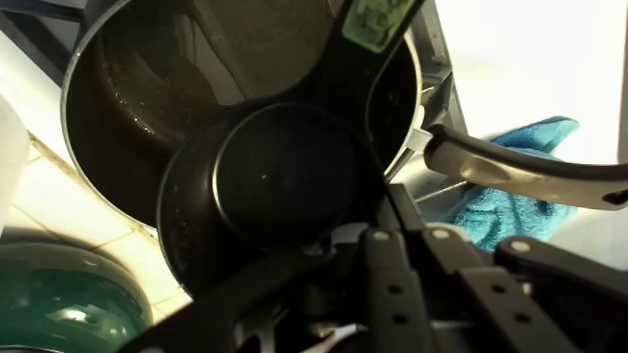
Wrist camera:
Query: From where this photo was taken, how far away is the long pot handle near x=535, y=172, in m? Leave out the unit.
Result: 0.292
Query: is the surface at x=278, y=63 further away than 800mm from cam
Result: No
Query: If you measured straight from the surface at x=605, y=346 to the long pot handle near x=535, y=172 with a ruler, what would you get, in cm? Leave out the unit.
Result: 20.1
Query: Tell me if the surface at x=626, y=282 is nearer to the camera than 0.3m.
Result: Yes
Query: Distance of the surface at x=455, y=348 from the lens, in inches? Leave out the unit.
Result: 3.6
